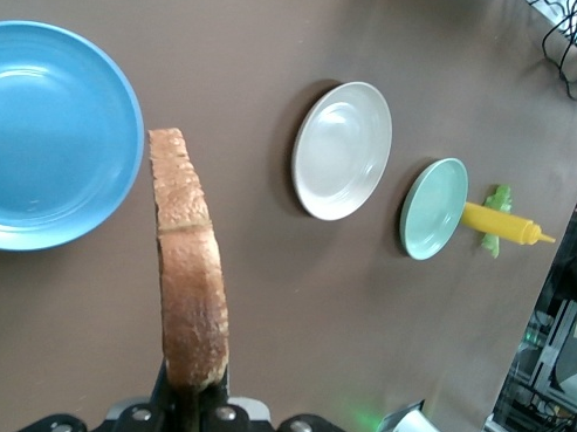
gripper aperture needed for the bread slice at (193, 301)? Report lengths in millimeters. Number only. 17
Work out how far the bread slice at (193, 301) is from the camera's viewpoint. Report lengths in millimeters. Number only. 124
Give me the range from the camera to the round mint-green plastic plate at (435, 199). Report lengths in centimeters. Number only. 86.8
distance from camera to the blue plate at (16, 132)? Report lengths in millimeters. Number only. 399
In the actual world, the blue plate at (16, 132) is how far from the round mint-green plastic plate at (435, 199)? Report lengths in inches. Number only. 29.8
